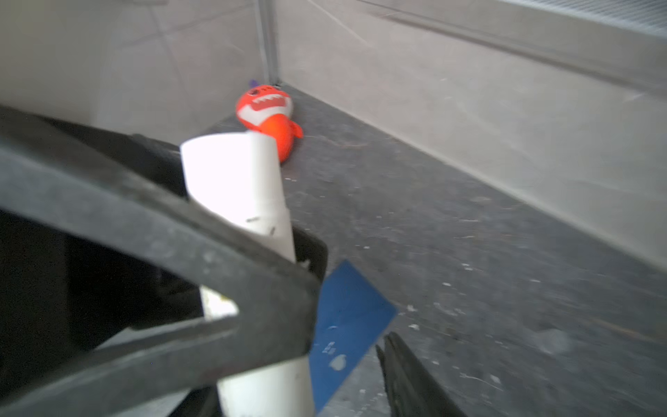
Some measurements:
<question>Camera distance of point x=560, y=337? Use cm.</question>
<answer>34.5 centimeters.</answer>
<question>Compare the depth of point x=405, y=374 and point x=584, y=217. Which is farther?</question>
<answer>Point x=584, y=217 lies farther out.</answer>
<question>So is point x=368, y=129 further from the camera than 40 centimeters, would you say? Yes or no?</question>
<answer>Yes.</answer>
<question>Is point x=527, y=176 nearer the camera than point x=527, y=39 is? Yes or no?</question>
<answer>No.</answer>
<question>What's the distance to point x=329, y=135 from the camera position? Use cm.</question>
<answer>About 58.8 centimeters.</answer>
